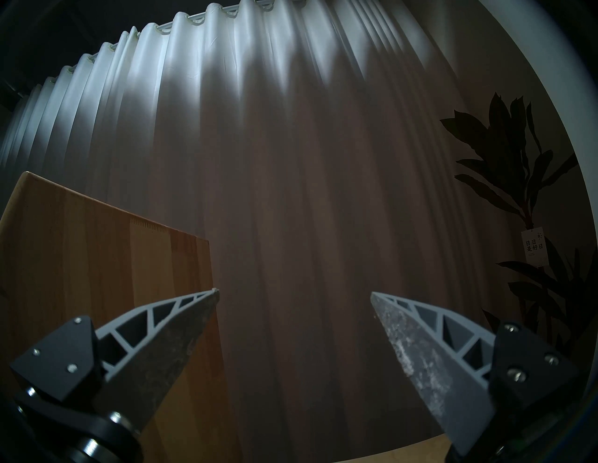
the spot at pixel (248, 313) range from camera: 82.2 cm.
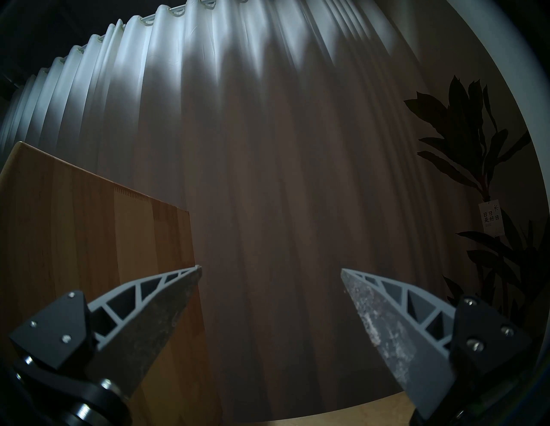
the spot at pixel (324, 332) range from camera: 76.6 cm.
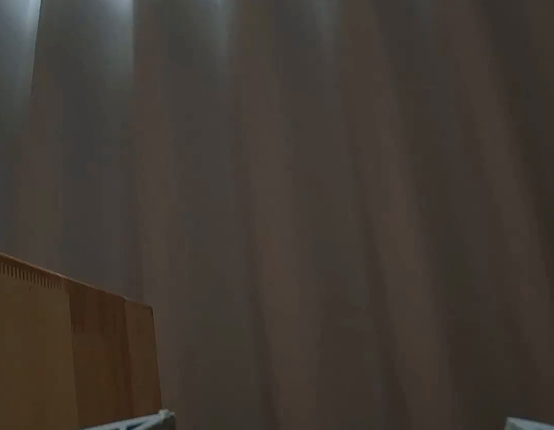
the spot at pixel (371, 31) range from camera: 101.6 cm.
